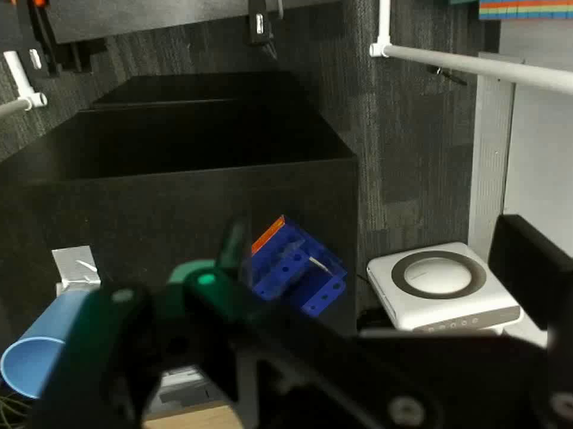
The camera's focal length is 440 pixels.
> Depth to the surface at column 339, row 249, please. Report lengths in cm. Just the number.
63.0
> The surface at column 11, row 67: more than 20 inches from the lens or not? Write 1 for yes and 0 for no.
1
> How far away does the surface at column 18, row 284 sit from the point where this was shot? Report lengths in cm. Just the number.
61.4
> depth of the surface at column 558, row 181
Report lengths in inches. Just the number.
51.2
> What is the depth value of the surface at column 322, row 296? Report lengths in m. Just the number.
0.593
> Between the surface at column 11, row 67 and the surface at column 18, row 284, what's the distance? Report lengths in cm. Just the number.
102.3
